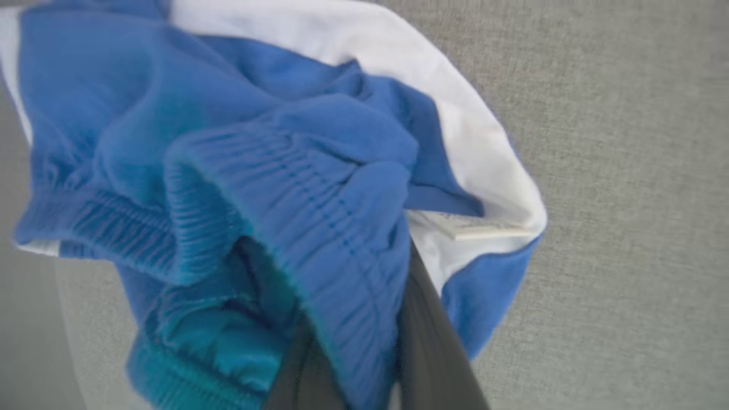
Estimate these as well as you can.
what is distance of the spot at [528, 41] to the camera
Measure in mm. Digits only. 99
i need the depth for the spot at [637, 335]
Measure in mm. Digits only. 110
From the spot at [528, 41], how far is the spot at [637, 335]? Measure in mm. Digits only. 129
Find the real distance, not the image one, between the spot at [592, 330] and the spot at [637, 42]. Measure in mm. Digits only. 114
Find the depth of the spot at [592, 330]. Measure in mm. Digits only. 113
distance from the spot at [598, 211] to the spot at [527, 40]? Measure in mm. Digits only. 70
